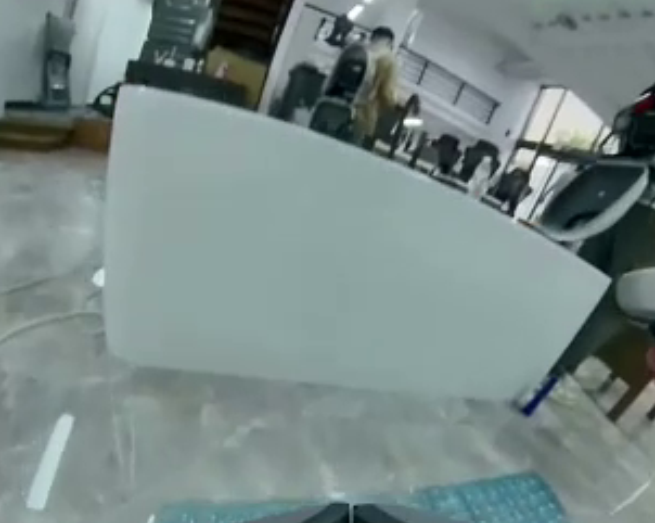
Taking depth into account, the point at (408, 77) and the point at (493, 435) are 944.1 centimeters apart.
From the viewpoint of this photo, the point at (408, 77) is 837.6 centimeters away.
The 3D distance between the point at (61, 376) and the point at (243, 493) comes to 46.7 centimeters.
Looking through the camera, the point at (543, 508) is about 58.8 centimeters away.
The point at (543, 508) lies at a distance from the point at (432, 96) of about 981.6 centimeters.
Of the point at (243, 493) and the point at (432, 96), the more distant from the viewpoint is the point at (432, 96).
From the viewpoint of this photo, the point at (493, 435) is 83.6 centimeters away.
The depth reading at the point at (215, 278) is 64.9 centimeters.
